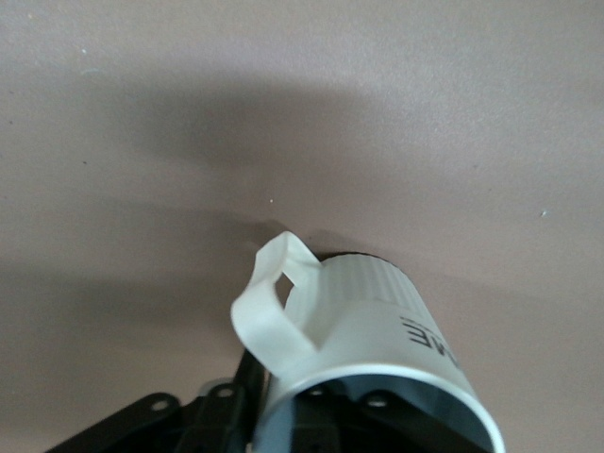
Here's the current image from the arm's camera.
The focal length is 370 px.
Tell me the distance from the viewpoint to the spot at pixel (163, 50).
approx. 165 mm
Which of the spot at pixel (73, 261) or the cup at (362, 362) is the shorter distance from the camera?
the cup at (362, 362)
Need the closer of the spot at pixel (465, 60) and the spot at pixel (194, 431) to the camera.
the spot at pixel (194, 431)
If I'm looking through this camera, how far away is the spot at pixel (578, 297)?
approx. 192 mm
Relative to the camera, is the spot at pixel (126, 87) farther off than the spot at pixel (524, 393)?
no
